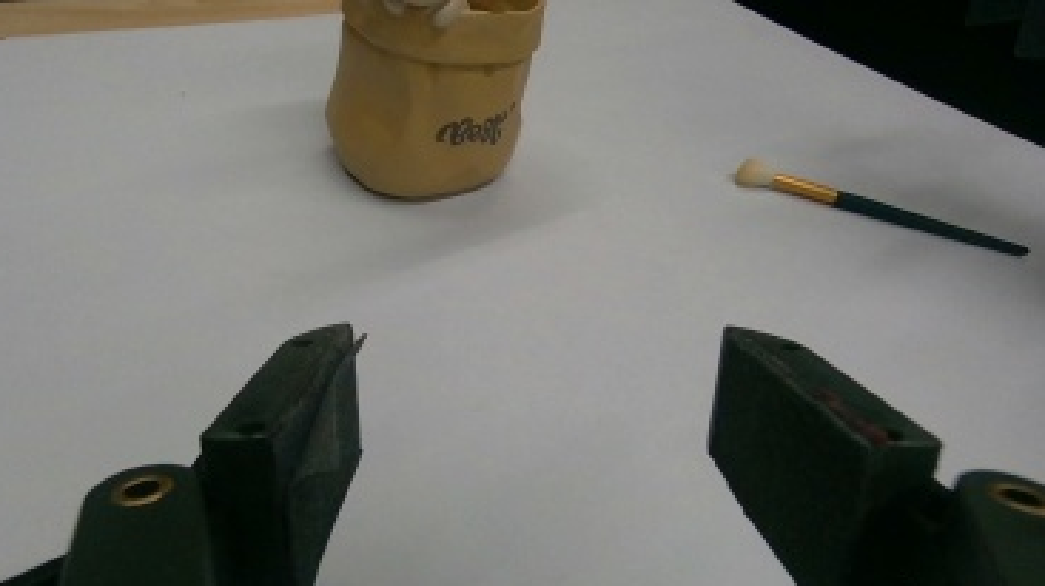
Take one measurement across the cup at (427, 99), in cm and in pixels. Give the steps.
Physical size ~ 8.0 cm
Opposite edges: (328, 99), (522, 99)
Size in the image = 522 - 328 = 194 px
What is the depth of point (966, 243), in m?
0.34
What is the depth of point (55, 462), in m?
0.15
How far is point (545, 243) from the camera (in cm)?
26.3
